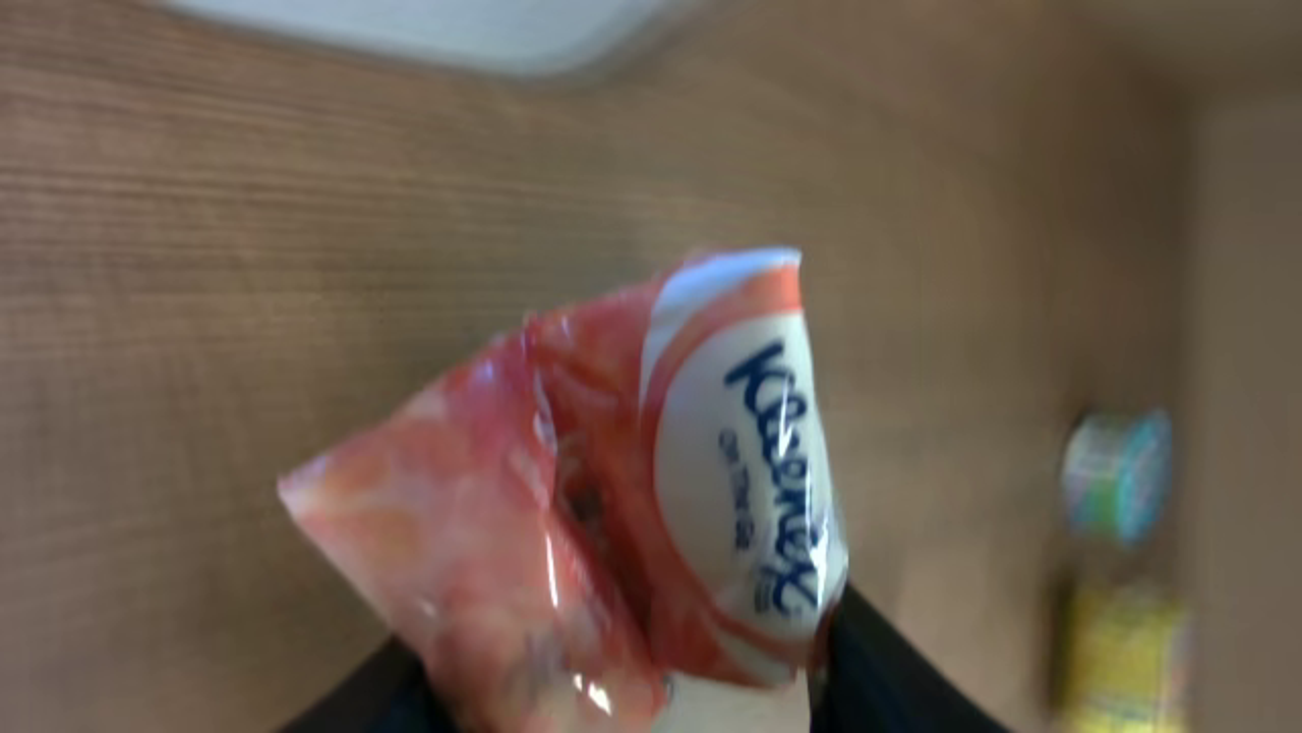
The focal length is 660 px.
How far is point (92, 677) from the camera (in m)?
0.105
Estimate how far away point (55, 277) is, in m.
0.101
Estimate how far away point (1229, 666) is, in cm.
63.7
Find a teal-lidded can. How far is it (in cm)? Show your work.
Pixel: (1119, 448)
Edges: (1116, 416), (1116, 538)
Apparent span = 538 - 416 = 122 px
Real span ≈ 7.7 cm
Distance from the camera = focal length · real span / apparent span = 660 · 7.7 / 122 = 41.7 cm
